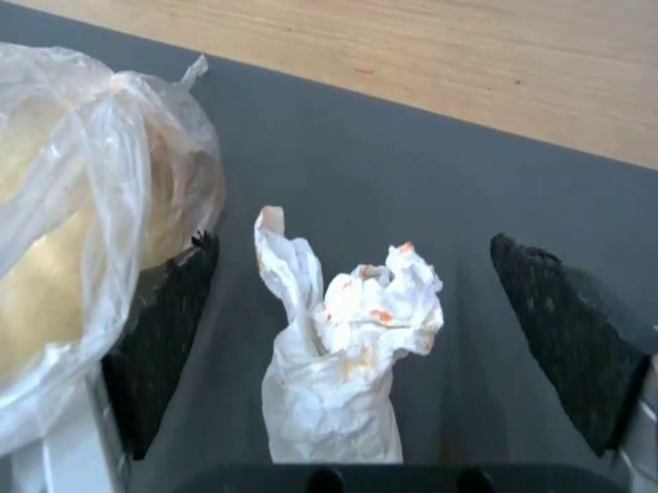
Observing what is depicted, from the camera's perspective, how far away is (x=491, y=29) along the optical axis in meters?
0.26

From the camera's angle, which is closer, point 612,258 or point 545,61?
point 612,258

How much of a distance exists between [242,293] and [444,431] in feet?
0.27

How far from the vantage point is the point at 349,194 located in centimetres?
15.6

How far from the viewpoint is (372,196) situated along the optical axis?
157mm

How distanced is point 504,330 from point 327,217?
3.10 inches

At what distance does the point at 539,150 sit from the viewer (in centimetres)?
18.5

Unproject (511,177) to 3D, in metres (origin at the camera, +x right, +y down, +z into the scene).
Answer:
(0.094, -0.028, 0.172)

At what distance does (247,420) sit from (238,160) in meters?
0.09

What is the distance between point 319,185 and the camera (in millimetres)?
157

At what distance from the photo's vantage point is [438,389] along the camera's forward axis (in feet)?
0.37

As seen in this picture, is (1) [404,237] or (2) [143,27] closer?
(1) [404,237]

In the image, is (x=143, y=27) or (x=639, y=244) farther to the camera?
(x=143, y=27)

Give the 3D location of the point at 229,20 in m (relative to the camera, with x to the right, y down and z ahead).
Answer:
(-0.071, -0.121, 0.231)

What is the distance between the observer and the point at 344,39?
232mm

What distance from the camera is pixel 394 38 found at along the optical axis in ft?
0.79

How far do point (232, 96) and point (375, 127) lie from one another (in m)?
0.08

